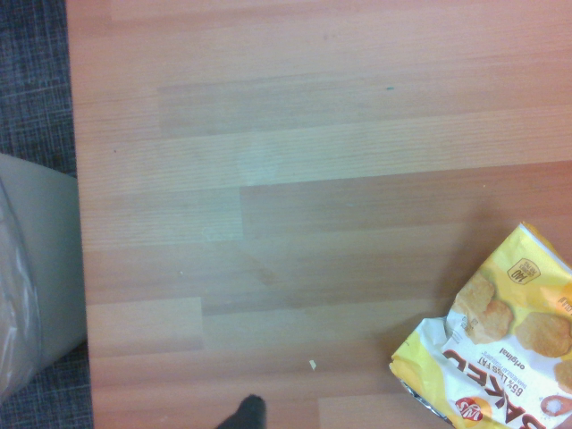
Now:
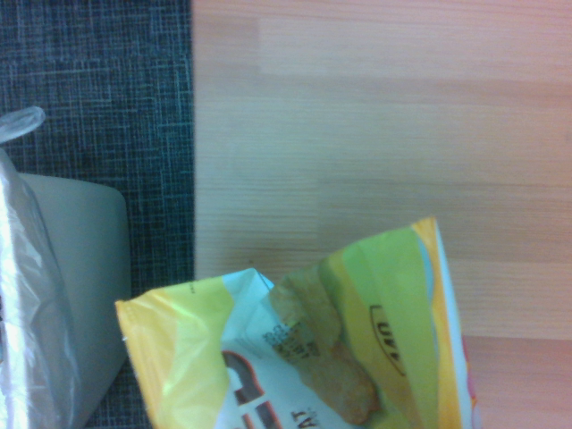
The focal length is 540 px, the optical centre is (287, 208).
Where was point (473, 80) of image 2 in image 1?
[263, 42]
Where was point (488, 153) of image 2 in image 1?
[281, 89]
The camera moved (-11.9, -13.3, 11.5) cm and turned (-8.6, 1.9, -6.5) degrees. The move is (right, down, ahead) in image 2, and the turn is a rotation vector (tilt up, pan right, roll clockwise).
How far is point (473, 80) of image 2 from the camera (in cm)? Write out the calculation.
Match in image 1: (263, 42)
Lens distortion: small
Corrected for the turn = (263, 42) rotated by (8.6, -1.9, 6.5) degrees = (268, -55)
Disparity in x = 268 - 473 = -205 px
Pixels from centre = 268 - 287 = -19 px
Depth = (focal length * move right - pixels from centre * move ahead) / disparity = (540 * (-11.9) - (-19) * 11.5) / (-205) = (-6426 - (-218.5)) / (-205) = -6207.5 / (-205) = 30.3 cm
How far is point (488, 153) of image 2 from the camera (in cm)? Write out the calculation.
Match in image 1: (281, 89)
Lens distortion: small
Corrected for the turn = (281, 89) rotated by (8.6, -1.9, 6.5) degrees = (281, 0)
Disparity in x = 281 - 488 = -207 px
Pixels from centre = 281 - 287 = -6 px
Depth = (focal length * move right - pixels from centre * move ahead) / disparity = (540 * (-11.9) - (-6) * 11.5) / (-207) = (-6426 - (-69)) / (-207) = -6357 / (-207) = 30.7 cm
